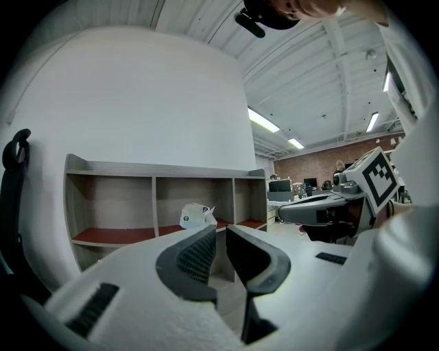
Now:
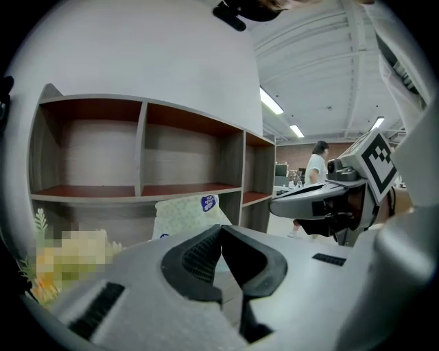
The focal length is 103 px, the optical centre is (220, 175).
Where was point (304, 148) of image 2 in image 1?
[306, 158]
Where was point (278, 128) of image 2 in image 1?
[277, 143]
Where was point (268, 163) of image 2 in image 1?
[260, 195]
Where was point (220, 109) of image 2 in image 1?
[214, 155]
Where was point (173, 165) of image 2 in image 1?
[180, 209]
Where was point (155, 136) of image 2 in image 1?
[164, 189]
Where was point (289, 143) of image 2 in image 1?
[290, 155]
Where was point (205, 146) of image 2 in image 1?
[204, 190]
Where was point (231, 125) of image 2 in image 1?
[221, 177]
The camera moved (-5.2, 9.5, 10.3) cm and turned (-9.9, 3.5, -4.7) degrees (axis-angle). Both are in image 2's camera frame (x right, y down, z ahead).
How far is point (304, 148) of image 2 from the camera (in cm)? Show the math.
Same point in image 1: (306, 158)
Lens distortion: too large to triangulate
Depth ≈ 392.4 cm
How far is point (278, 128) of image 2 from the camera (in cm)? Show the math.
Same point in image 1: (277, 143)
Lens distortion: too large to triangulate
Depth ≈ 355.6 cm
